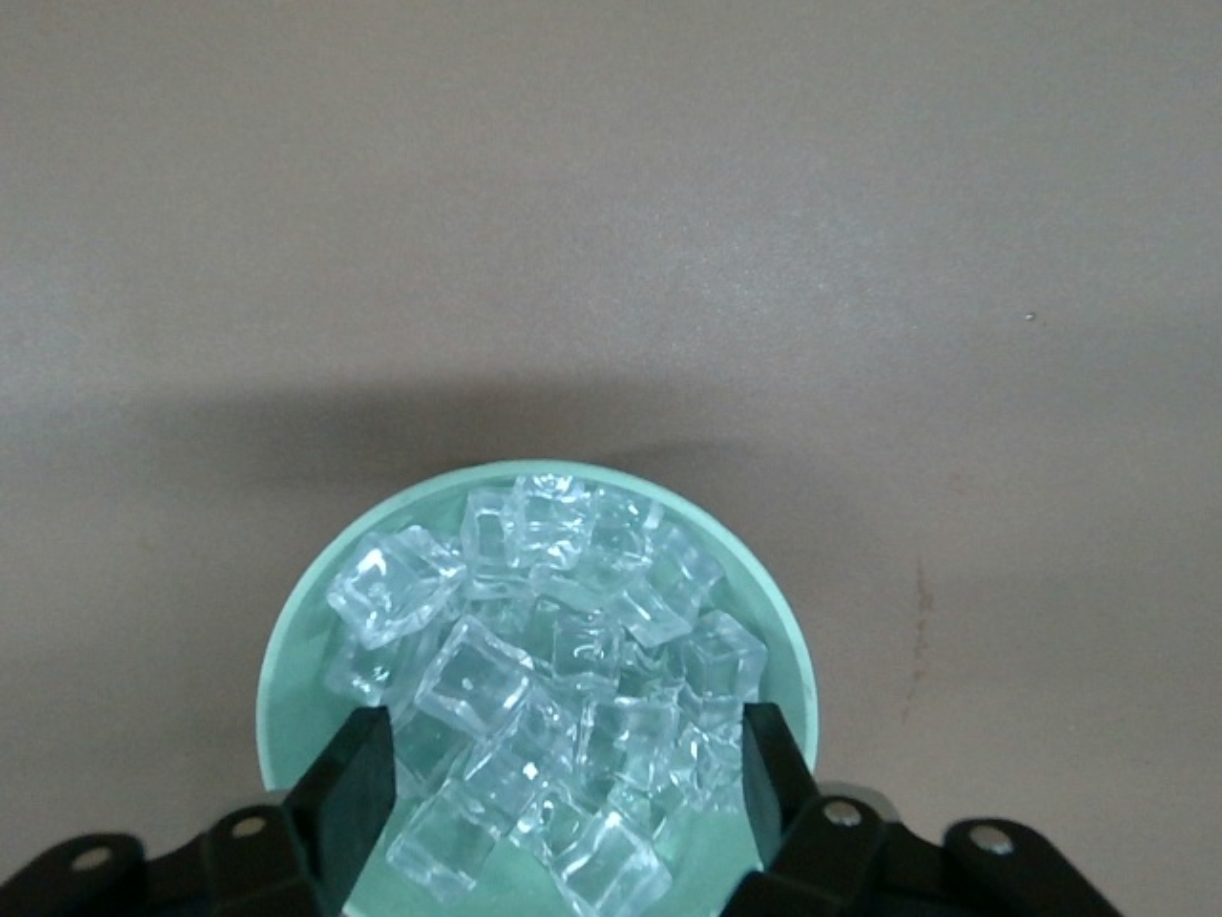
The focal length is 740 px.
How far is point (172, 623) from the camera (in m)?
0.224
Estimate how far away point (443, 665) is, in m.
0.196
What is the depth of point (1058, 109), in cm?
20.7
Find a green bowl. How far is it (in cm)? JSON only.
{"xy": [298, 715], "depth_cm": 18.4}
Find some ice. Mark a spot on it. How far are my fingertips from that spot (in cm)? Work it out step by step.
Where the fingertips would meet: at (566, 730), depth ≈ 16.4 cm
Ice: at (396, 581), depth ≈ 18.6 cm
Forward = object depth - fingertip depth = 18.6 - 16.4 = 2.2 cm
Right of the fingertips ≈ -4.5 cm
Down from the fingertips ≈ -2.9 cm
Straight-line distance = sqrt(forward^2 + right^2 + down^2) = sqrt(2.2^2 + (-4.5)^2 + (-2.9)^2) = 5.8 cm
